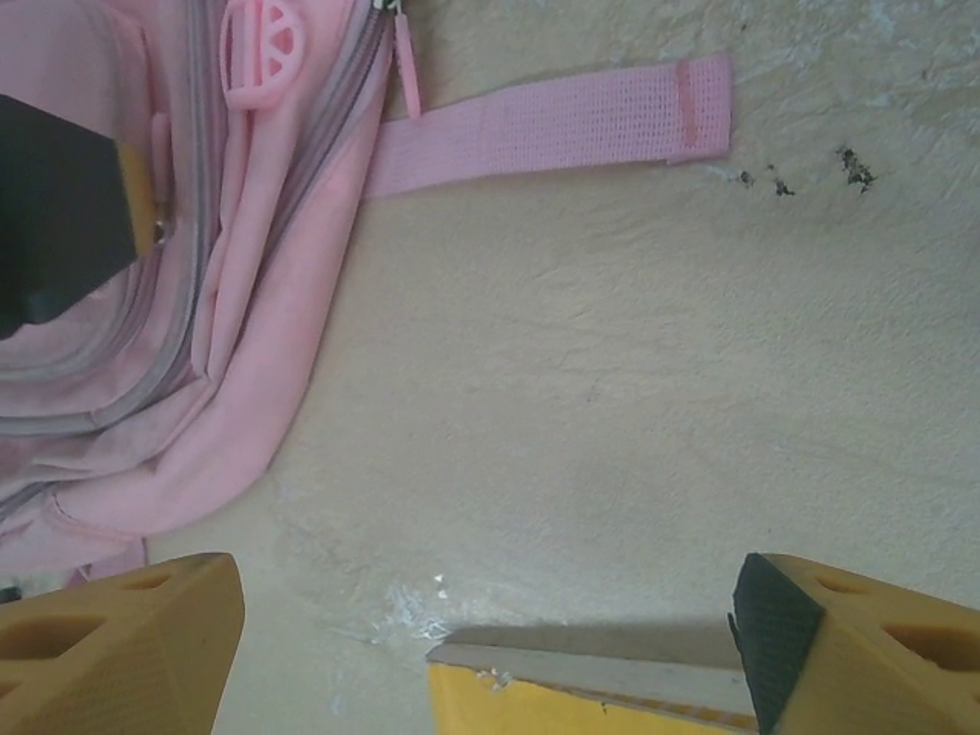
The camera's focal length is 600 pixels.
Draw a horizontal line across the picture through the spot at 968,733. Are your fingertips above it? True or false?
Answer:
True.
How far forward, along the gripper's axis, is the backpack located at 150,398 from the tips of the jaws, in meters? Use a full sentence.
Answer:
The along-axis distance from the fingertips to the backpack located at 150,398 works out to 0.141 meters.
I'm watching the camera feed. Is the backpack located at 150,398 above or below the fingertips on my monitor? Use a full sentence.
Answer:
In the 2D image, the backpack located at 150,398 is above the fingertips.
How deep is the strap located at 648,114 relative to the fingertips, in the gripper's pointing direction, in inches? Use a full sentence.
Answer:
Projected onto the approach axis, the distance from the fingertips to the strap located at 648,114 comes to 4.5 inches.
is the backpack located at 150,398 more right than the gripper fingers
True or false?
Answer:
False
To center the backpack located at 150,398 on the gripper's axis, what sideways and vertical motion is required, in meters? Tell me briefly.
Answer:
You'd move 0.140 meters left and 0.045 meters down.
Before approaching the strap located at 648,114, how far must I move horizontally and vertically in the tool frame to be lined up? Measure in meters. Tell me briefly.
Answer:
Go 0.043 meters right and 0.063 meters up.
